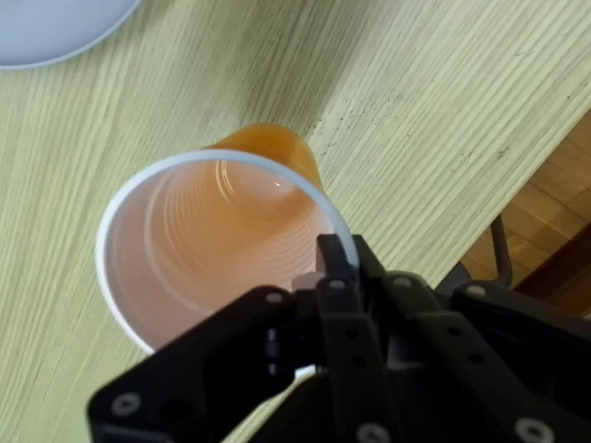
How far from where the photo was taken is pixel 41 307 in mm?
389

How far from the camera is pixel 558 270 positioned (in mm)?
1146

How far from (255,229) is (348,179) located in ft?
0.340

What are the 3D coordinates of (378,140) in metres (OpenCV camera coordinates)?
(0.055, -0.054, 0.306)

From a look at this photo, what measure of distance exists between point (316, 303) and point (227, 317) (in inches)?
1.01

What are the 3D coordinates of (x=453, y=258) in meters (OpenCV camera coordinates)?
(0.117, 0.028, 0.347)

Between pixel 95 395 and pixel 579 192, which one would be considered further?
pixel 579 192

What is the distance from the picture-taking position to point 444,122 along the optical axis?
0.980 ft

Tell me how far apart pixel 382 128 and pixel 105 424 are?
0.260m

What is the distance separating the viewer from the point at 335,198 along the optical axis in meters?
0.327

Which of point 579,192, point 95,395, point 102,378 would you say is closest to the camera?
point 95,395

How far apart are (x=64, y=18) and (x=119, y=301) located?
0.701 ft

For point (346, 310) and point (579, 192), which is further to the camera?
point (579, 192)

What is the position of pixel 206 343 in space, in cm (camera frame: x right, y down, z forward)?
(-2.0, 2.8, 10.2)

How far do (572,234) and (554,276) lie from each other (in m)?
0.109

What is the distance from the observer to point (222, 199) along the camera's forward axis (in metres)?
0.243

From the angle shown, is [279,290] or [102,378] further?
[102,378]

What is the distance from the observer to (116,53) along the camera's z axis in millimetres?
284

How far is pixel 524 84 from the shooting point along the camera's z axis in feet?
0.941

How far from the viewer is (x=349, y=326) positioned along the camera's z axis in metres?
0.104

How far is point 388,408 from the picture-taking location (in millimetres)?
77

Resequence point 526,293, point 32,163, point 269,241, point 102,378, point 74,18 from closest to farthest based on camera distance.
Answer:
1. point 269,241
2. point 74,18
3. point 32,163
4. point 102,378
5. point 526,293

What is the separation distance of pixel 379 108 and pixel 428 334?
21.9 cm
